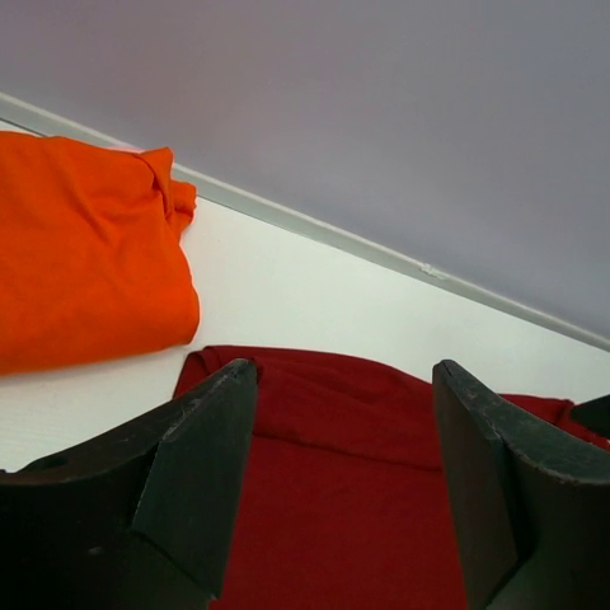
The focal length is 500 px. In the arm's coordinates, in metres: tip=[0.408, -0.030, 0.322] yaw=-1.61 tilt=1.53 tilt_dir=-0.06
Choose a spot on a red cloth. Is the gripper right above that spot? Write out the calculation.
Red cloth: pixel (345, 515)
Where the gripper would land: (136, 546)
Offset right in the picture ≈ 0.173 m
Offset up in the picture ≈ 0.045 m
Picture right, in the arm's axes = (cos(yaw), sin(yaw)) = (cos(-1.61), sin(-1.61)) = (-0.039, -0.999)
Picture up, in the arm's axes = (-sin(yaw), cos(yaw)) = (0.999, -0.039)
Move = offset right · picture right + offset up · picture up = 0.173 · (-0.039, -0.999) + 0.045 · (0.999, -0.039) = (0.038, -0.175) m
Goal = tip + move = (0.408, -0.030) + (0.038, -0.175) = (0.446, -0.205) m
Length of the move = √(0.038² + (-0.175)²) = 0.179 m
Lined up (within 0.02 m)? 0.179 ≥ 0.02, so no
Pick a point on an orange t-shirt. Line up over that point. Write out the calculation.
Orange t-shirt: pixel (71, 267)
Where the gripper would land: (136, 546)
Offset right in the picture ≈ -0.105 m
Offset up in the picture ≈ 0.175 m
Picture right, in the arm's axes = (cos(yaw), sin(yaw)) = (cos(-1.61), sin(-1.61)) = (-0.039, -0.999)
Picture up, in the arm's axes = (-sin(yaw), cos(yaw)) = (0.999, -0.039)
Move = offset right · picture right + offset up · picture up = -0.105 · (-0.039, -0.999) + 0.175 · (0.999, -0.039) = (0.179, 0.098) m
Goal = tip + move = (0.408, -0.030) + (0.179, 0.098) = (0.587, 0.068) m
Length of the move = √(0.179² + 0.098²) = 0.204 m
Lined up before the move (within 0.02 m)? 0.204 ≥ 0.02, so no
